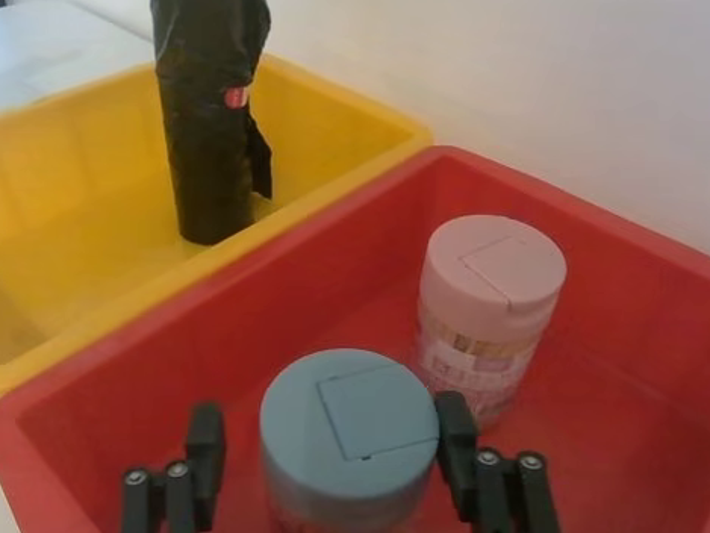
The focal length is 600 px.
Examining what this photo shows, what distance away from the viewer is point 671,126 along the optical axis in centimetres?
31.0

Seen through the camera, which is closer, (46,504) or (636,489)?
(46,504)

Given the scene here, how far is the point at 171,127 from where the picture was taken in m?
0.295

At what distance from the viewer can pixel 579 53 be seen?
0.322m

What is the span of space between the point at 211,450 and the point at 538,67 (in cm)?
28.0

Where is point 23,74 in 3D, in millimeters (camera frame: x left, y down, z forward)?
(282, -163, 488)

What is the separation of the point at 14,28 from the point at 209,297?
20.18 inches

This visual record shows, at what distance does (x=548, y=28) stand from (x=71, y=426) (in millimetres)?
299

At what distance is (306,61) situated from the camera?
1.465ft

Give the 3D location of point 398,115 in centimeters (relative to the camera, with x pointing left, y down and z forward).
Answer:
(-2.3, -8.0, 32.2)

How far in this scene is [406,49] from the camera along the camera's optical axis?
38.9 centimetres

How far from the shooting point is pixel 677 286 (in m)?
0.249

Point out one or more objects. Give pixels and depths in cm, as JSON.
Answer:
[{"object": "grey-lidded jar", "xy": [347, 438], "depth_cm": 15.5}]

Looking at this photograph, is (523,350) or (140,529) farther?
(523,350)

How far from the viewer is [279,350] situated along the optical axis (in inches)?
10.34

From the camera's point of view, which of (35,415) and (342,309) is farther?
(342,309)

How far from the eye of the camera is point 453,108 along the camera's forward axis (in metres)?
0.386

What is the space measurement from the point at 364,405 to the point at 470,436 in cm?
3.0
